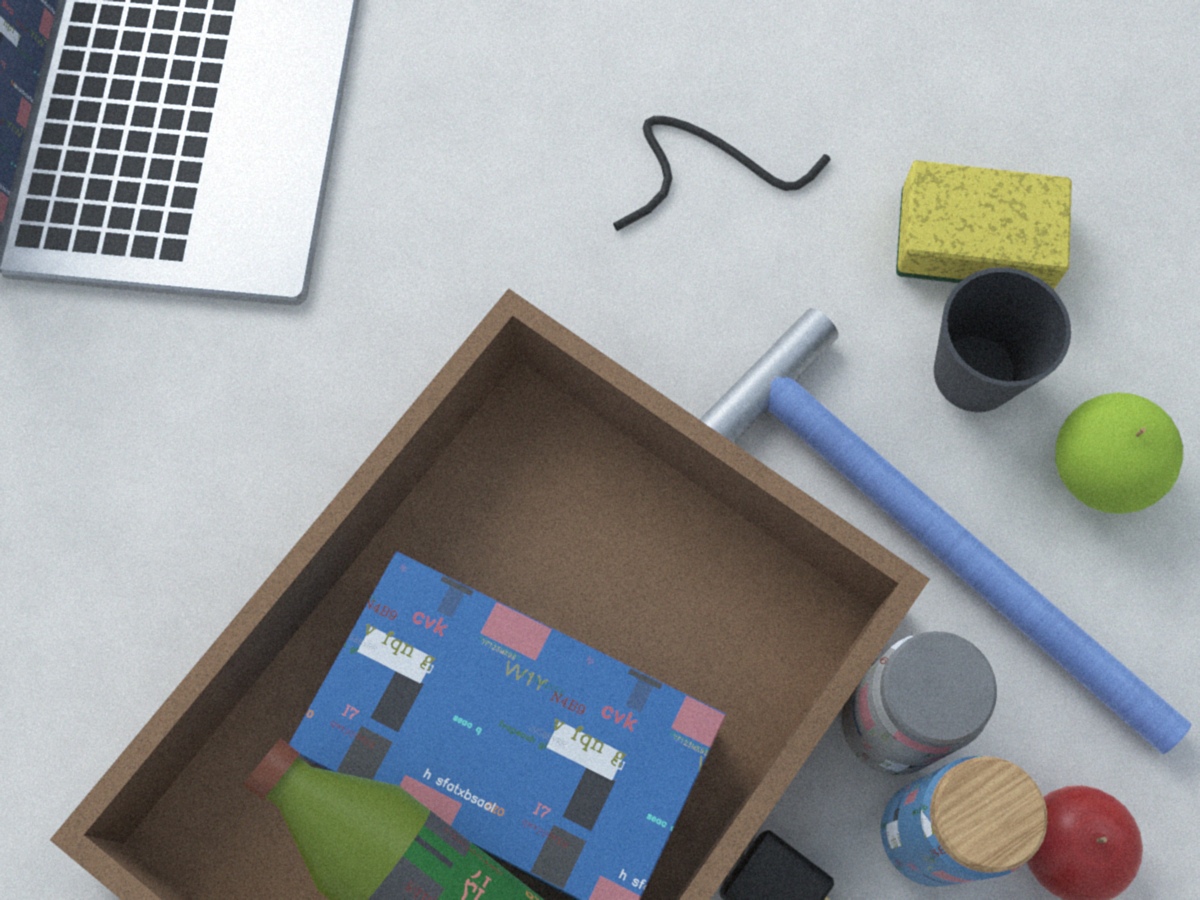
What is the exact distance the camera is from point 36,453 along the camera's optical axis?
0.94 metres

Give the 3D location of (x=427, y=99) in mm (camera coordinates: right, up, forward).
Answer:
(-118, 240, 1023)

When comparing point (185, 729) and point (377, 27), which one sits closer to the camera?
point (185, 729)

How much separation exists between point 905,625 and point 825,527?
103mm

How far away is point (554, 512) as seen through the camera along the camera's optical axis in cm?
92.8

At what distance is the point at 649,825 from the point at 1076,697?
28.0 cm

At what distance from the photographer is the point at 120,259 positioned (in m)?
0.97

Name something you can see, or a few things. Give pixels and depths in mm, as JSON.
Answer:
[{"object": "sponge", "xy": [982, 222], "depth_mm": 953}]

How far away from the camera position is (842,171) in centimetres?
100.7

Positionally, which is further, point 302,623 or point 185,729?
point 302,623

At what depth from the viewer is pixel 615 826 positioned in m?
0.81

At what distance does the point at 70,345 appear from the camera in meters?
0.96

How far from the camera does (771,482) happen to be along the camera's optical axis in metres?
0.86

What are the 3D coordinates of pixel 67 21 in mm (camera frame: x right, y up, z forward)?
(-366, 294, 1028)

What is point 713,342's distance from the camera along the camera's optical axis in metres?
0.97

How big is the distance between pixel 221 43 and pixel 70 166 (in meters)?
0.13

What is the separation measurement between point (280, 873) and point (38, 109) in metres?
0.53
